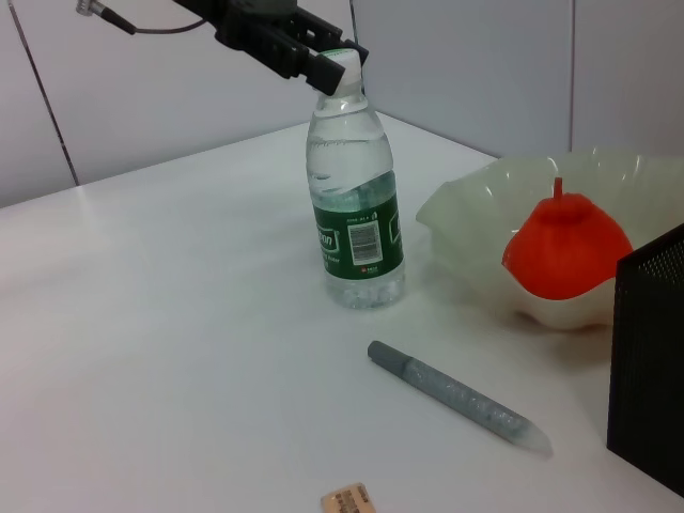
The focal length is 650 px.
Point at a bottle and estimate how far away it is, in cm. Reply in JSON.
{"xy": [353, 187], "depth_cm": 42.3}
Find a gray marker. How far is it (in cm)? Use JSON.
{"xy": [502, 421], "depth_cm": 34.1}
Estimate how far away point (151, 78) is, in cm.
79.5
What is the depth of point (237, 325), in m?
0.48
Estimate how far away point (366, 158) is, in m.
0.42
